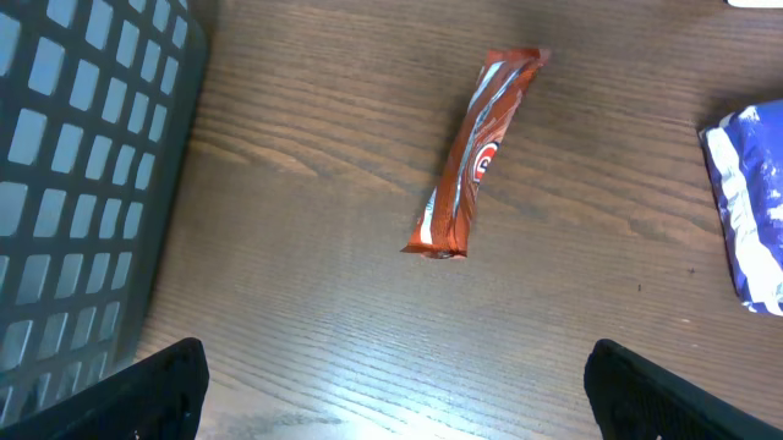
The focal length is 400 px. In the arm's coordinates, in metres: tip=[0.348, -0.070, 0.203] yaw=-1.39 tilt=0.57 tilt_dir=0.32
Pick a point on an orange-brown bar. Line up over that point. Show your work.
Orange-brown bar: pixel (438, 238)
Spot straight below the gripper: (417, 295)
Offset right in the image ~ 0.017 m
Offset up in the image ~ 0.042 m
Image right, in the arm's axes = (cos(yaw), sin(yaw)) = (cos(-1.39), sin(-1.39)) = (0.180, -0.984)
Image up, in the arm's axes = (-sin(yaw), cos(yaw)) = (0.984, 0.180)
Move = offset right * image right + offset up * image up = 0.017 * (0.180, -0.984) + 0.042 * (0.984, 0.180) = (0.044, -0.009) m
Target = tip + move = (0.348, -0.070) + (0.044, -0.009) = (0.392, -0.079) m
Distance to move = sqrt(0.044**2 + (-0.009)**2) = 0.045 m
Lined up before the move (within 0.02 m)? 0.045 >= 0.02, so no
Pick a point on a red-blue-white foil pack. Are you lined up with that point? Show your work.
Red-blue-white foil pack: pixel (743, 142)
Spot straight below the gripper: (417, 295)
Offset right in the image ~ 0.227 m
Offset up in the image ~ 0.109 m
Image right, in the arm's axes = (cos(yaw), sin(yaw)) = (cos(-1.39), sin(-1.39)) = (0.180, -0.984)
Image up, in the arm's axes = (-sin(yaw), cos(yaw)) = (0.984, 0.180)
Move = offset right * image right + offset up * image up = 0.227 * (0.180, -0.984) + 0.109 * (0.984, 0.180) = (0.148, -0.204) m
Target = tip + move = (0.348, -0.070) + (0.148, -0.204) = (0.496, -0.274) m
Distance to move = sqrt(0.148**2 + (-0.204)**2) = 0.252 m
Lined up (within 0.02 m)? 0.252 >= 0.02, so no
